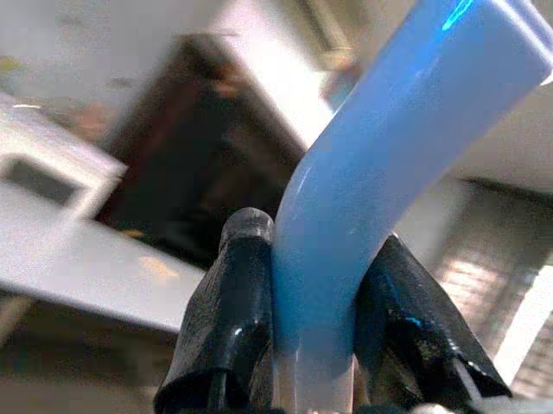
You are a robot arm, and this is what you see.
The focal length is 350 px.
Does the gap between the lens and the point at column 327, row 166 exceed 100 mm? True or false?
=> False
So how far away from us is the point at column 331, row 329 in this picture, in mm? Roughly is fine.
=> 72
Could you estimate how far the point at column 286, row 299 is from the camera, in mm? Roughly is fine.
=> 72
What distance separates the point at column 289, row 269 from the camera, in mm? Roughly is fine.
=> 69
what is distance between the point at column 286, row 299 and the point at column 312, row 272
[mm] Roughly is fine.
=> 9
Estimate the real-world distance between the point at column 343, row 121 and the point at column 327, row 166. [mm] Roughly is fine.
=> 9
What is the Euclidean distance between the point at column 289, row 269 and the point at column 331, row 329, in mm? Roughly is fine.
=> 16
